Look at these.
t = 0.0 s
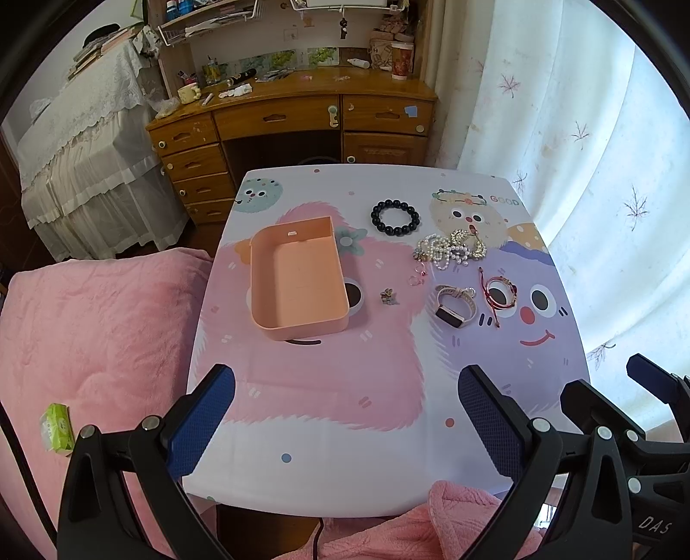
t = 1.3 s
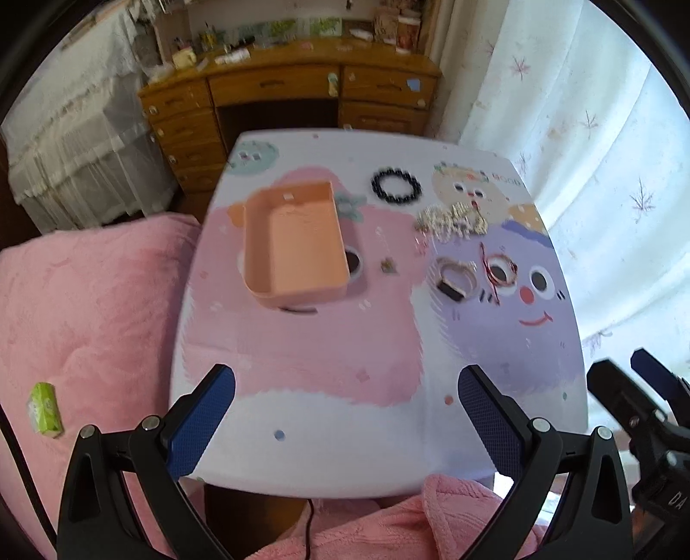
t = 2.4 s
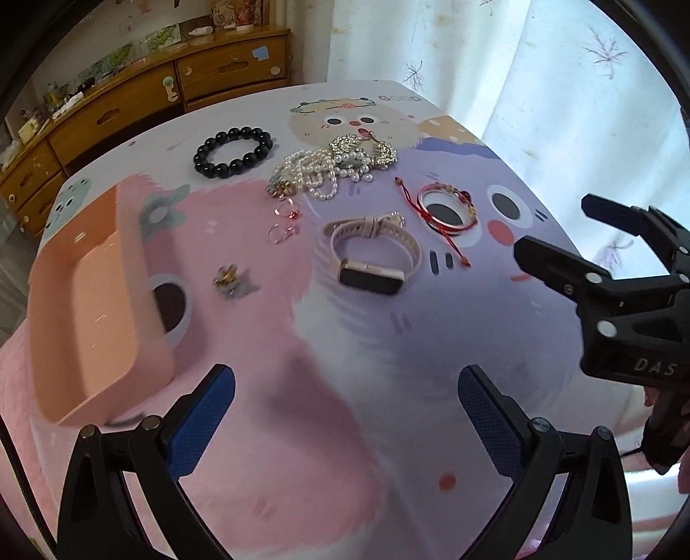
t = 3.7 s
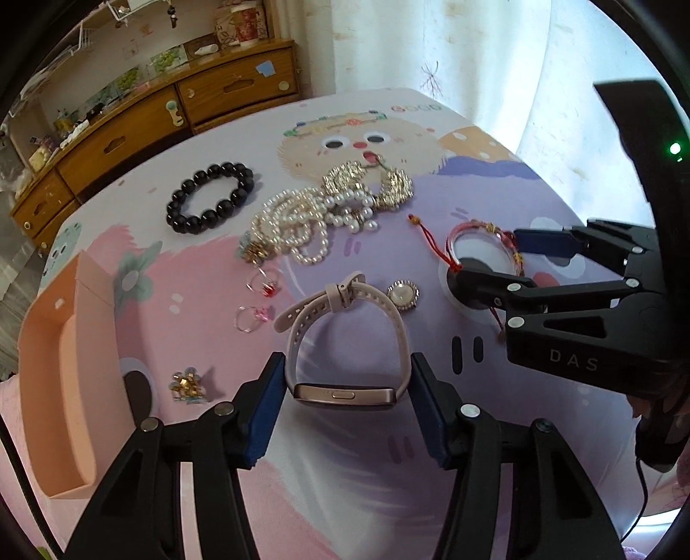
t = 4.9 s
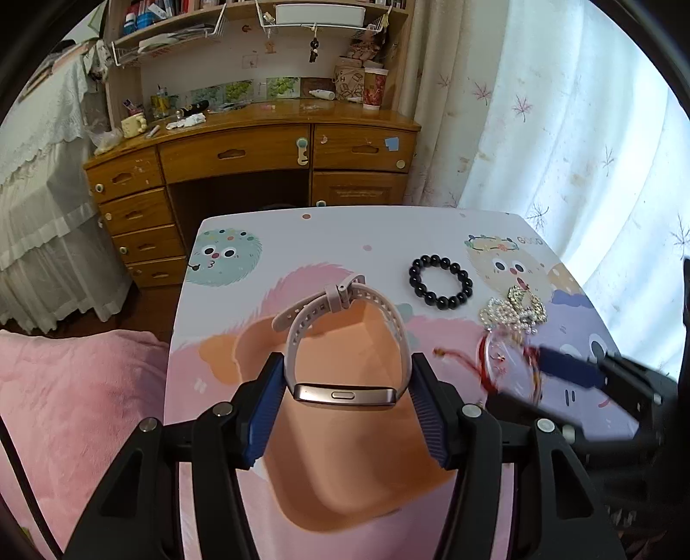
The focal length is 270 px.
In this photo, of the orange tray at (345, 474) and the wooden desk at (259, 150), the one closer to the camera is the orange tray.
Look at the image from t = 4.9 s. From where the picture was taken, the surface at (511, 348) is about 27.3 cm away.
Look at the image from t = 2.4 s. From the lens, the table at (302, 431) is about 14.3 cm away.
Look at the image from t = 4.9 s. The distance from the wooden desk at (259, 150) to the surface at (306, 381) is 72.3 cm.
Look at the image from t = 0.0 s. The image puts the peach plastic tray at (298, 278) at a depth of 41.2 cm.
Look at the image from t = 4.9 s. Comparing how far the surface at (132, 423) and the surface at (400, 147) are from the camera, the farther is the surface at (400, 147).
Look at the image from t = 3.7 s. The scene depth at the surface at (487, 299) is 13.6 cm.
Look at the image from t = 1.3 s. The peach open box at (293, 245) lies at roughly 38.2 cm from the camera.
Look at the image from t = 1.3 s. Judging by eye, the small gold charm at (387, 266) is 37.8 cm from the camera.
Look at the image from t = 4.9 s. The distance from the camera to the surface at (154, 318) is 95.3 cm.
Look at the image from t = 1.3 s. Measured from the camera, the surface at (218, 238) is 38.6 cm away.
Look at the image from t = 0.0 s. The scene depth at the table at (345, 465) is 27.8 cm.
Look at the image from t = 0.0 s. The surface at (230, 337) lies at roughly 36.5 cm from the camera.
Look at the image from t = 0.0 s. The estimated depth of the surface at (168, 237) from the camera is 120.4 cm.
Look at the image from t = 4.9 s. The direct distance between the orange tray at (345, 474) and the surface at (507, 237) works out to 48.2 cm.
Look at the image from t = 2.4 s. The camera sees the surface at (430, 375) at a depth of 16.5 cm.
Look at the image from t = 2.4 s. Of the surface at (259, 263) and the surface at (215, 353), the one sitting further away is the surface at (259, 263).
